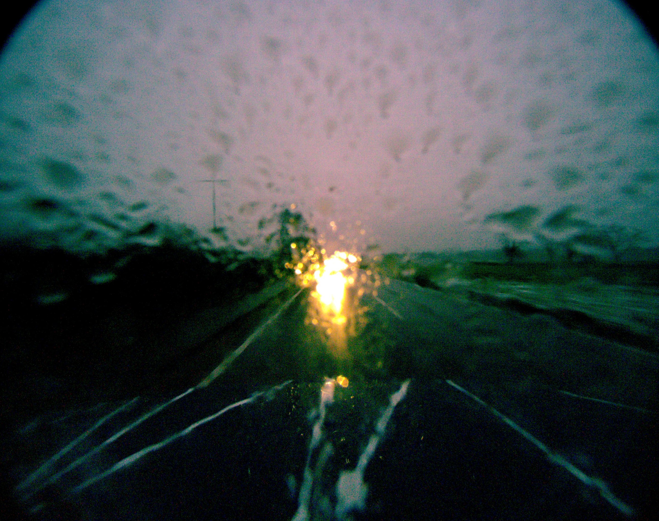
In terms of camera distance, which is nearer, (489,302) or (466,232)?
(466,232)

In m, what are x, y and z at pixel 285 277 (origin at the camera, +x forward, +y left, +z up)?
(29.00, 5.69, -1.78)

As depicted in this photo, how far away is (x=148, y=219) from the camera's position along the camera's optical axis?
30.5 feet

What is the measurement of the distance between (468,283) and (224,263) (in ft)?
74.5

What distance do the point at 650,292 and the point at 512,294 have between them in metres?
10.7

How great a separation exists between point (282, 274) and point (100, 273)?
77.6 feet

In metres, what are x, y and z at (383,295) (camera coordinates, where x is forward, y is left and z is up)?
(10.96, -2.50, -1.54)

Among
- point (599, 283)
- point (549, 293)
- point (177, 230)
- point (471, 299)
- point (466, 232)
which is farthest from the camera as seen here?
point (599, 283)

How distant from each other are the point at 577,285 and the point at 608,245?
63246 mm

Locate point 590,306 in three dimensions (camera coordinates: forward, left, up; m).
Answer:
(12.71, -14.29, -2.37)

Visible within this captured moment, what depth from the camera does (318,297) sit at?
36.0ft

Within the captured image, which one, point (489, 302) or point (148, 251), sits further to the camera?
point (489, 302)

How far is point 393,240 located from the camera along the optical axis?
266 centimetres

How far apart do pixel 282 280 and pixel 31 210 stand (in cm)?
2856

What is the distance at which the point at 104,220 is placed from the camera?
27.5m

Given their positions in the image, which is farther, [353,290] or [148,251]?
[353,290]

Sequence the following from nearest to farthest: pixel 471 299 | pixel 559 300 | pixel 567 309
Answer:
pixel 471 299, pixel 567 309, pixel 559 300

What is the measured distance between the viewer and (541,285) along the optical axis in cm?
2178

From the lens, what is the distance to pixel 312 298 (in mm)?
10180

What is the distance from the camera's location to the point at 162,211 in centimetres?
3799

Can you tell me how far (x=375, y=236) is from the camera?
7.82 feet

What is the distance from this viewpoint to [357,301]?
9.35 meters

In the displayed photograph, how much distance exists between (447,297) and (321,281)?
973 centimetres
